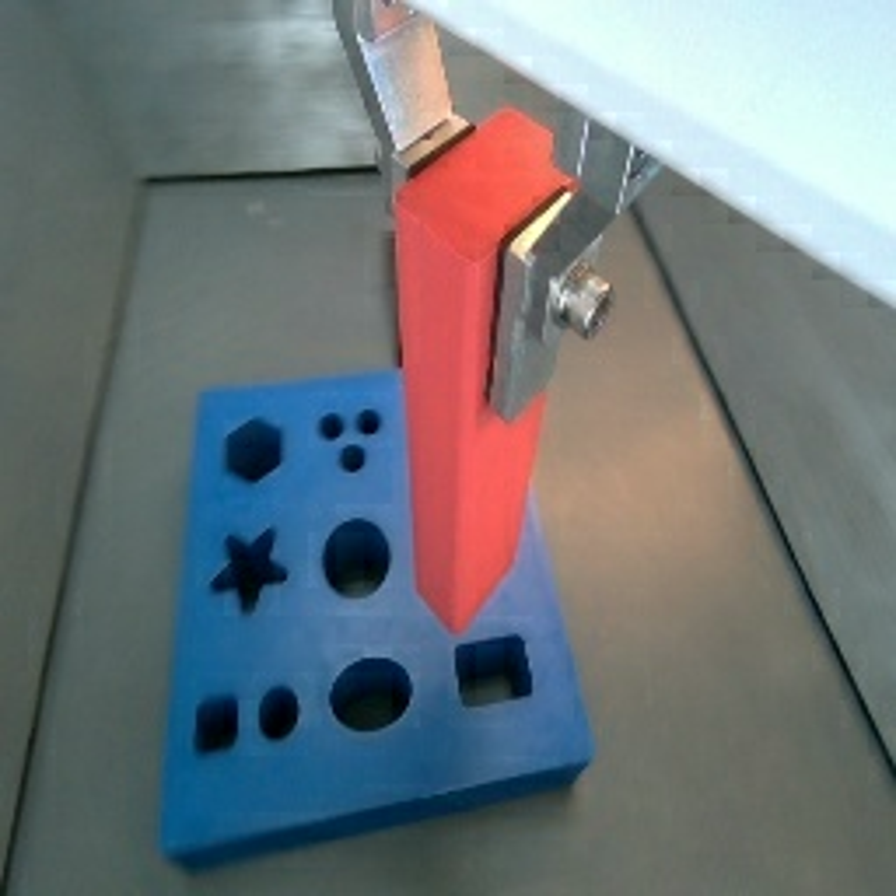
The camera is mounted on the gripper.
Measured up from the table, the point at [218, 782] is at 49 mm.
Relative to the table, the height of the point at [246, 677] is 50 mm.
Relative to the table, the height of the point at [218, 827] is 49 mm.
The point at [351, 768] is 49 mm above the table.
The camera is 358 mm above the table.
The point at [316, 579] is 49 mm above the table.
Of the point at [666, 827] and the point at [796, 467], the point at [666, 827] is lower.
